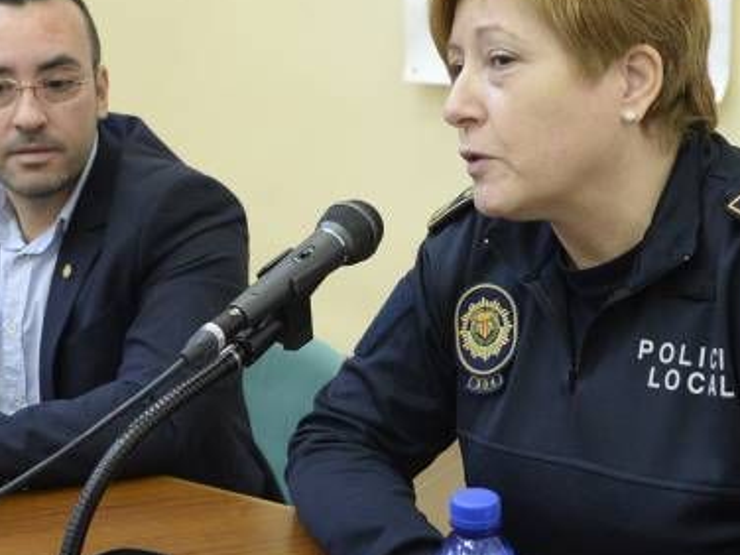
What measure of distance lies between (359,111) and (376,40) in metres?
0.18

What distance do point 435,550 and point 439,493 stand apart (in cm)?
103

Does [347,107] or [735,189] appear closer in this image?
[735,189]

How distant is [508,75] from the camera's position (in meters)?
1.40

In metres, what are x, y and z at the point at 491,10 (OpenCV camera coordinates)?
(0.12, -0.27, 1.40)

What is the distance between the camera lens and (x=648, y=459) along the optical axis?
4.55 feet

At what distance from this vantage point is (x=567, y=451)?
1.43 metres

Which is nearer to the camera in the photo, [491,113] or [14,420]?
[491,113]

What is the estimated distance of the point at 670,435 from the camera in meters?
1.38

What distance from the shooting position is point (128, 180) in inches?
80.5

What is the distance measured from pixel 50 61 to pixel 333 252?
37.9 inches

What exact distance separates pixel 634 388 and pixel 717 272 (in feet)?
0.46

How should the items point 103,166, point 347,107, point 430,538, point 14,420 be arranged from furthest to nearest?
point 347,107, point 103,166, point 14,420, point 430,538

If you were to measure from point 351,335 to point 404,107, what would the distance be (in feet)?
2.03

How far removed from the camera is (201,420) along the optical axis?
1863 mm

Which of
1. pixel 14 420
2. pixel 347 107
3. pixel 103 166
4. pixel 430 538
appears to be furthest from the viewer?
pixel 347 107

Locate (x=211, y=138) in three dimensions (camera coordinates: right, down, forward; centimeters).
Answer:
(-44, -38, 373)

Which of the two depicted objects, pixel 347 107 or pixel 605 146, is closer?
pixel 605 146

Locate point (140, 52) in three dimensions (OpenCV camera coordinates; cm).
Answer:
(-65, -64, 381)

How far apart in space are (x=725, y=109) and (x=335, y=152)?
1.01m

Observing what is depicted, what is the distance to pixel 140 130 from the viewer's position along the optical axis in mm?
2180

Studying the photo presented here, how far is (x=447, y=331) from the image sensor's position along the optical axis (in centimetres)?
157

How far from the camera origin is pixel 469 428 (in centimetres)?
154
